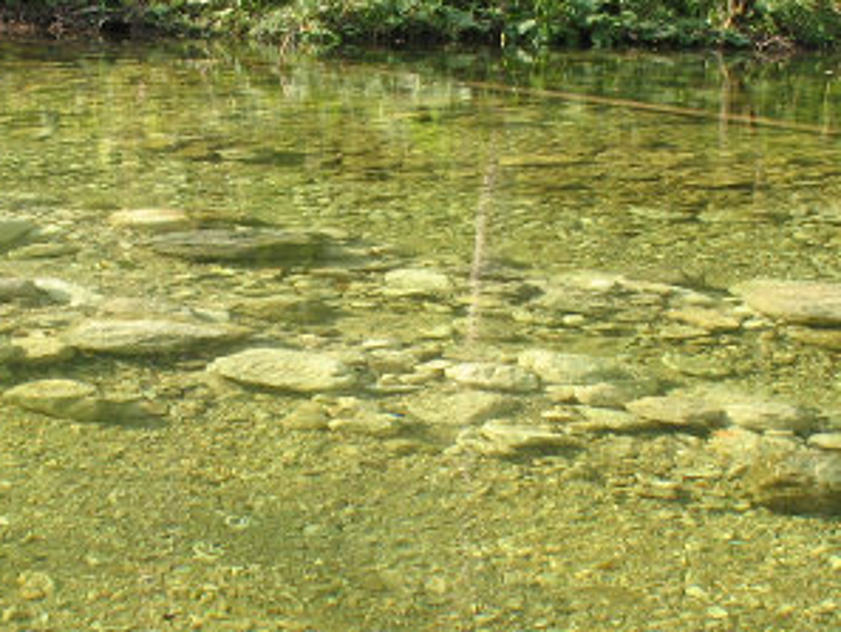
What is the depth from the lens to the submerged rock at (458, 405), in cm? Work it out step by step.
Edge pixels: (403, 404), (510, 406)
Actual size across the line of sight ≈ 21.1 cm
Size in pixels = √((510 - 403)² + (406 - 404)²) = 107 px
Focal length ≈ 1620 px
Distance from the camera = focal length × actual size / size in pixels = 1620 × 21.1 / 107 = 319.5 cm
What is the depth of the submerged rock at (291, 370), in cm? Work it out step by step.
Edge pixels: (207, 366), (357, 378)
Actual size across the line of sight ≈ 31.2 cm
Size in pixels = √((357 - 207)² + (378 - 366)²) = 150 px
Distance from the camera = focal length × actual size / size in pixels = 1620 × 31.2 / 150 = 337.0 cm
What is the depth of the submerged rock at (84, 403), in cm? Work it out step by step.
Edge pixels: (6, 389), (163, 416)
Actual size across the line of sight ≈ 30.9 cm
Size in pixels = √((163 - 6)² + (416 - 389)²) = 159 px
Distance from the camera = focal length × actual size / size in pixels = 1620 × 30.9 / 159 = 314.8 cm
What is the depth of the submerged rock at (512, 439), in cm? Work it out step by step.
Edge pixels: (460, 434), (578, 447)
Actual size across the line of sight ≈ 21.8 cm
Size in pixels = √((578 - 460)² + (447 - 434)²) = 119 px
Distance from the camera = focal length × actual size / size in pixels = 1620 × 21.8 / 119 = 296.8 cm
